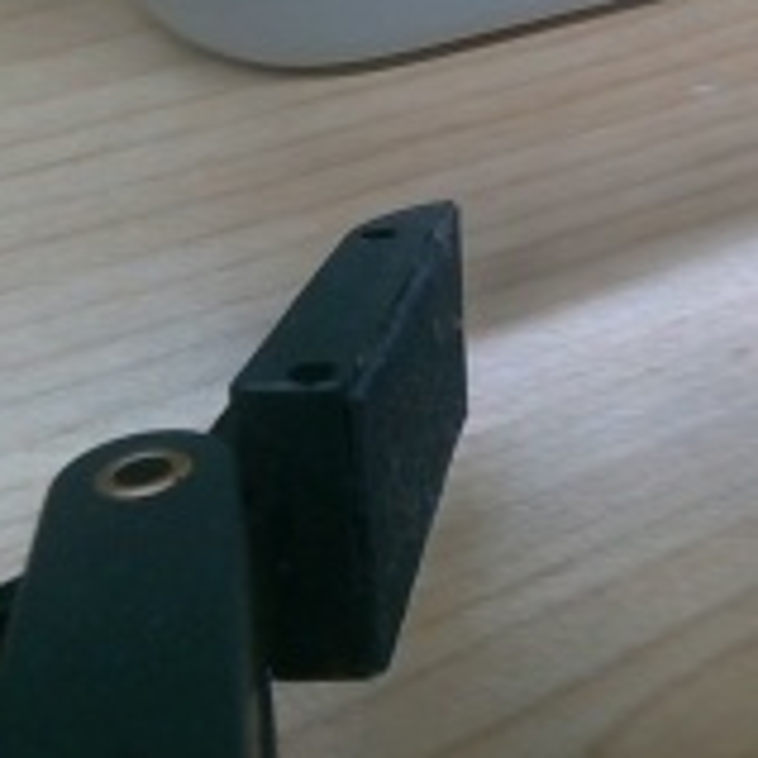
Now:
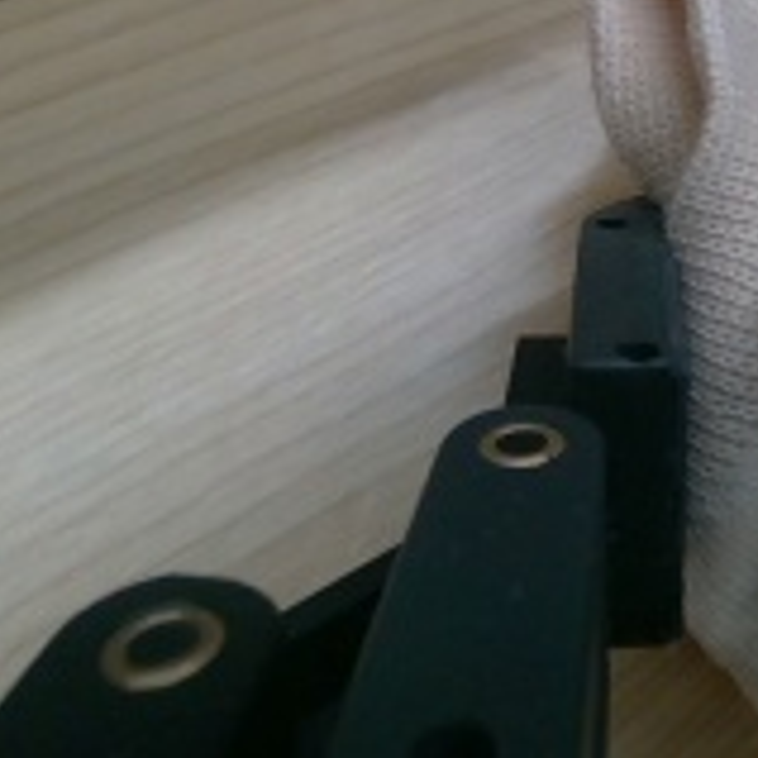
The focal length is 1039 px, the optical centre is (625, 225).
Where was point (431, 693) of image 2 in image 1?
on the gripper
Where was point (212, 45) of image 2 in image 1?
out of view
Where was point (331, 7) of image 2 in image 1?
out of view
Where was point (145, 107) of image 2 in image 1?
out of view
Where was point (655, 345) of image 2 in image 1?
on the gripper
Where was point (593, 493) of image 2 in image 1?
on the gripper
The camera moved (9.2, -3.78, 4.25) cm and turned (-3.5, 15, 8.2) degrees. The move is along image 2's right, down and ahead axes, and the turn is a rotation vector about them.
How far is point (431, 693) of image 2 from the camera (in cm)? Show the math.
Match in image 1: it moves with the camera, so can't triangulate
Estimated depth: about 5.1 cm
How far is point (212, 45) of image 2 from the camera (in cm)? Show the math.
Match in image 1: out of view, so can't triangulate
Estimated depth: about 14.2 cm
